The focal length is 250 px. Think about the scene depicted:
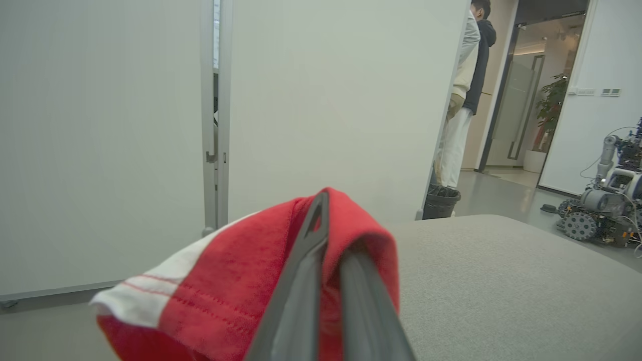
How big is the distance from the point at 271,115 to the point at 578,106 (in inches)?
144.04

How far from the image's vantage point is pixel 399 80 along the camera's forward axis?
100.7cm

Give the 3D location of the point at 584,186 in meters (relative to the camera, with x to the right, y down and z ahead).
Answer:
(2.939, 0.063, 2.603)

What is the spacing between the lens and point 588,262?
2.009 ft

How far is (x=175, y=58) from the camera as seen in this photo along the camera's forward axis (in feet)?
2.234

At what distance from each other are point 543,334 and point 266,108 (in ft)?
2.790

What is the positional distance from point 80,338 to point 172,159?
548 millimetres

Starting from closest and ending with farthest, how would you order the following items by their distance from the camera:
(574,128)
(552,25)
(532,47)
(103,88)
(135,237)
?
(103,88), (135,237), (574,128), (552,25), (532,47)

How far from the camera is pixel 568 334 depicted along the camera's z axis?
0.381 metres

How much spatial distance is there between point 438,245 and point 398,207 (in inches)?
24.36

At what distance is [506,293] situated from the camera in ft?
1.489

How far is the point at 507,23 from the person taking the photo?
3.370 m

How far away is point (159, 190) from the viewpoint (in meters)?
0.754

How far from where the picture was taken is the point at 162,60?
26.39 inches

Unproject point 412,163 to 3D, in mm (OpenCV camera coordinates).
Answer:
(435, -83, 1163)

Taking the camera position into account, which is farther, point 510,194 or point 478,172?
point 478,172

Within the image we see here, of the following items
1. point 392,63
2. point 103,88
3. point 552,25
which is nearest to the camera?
point 103,88

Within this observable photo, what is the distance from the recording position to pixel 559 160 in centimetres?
285.9

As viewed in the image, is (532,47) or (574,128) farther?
(532,47)

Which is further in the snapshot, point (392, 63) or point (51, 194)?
point (392, 63)

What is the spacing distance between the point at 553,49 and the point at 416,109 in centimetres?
397.0

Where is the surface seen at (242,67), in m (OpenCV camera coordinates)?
(-0.241, -0.351, 0.755)

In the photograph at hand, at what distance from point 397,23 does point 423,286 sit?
3.090 feet
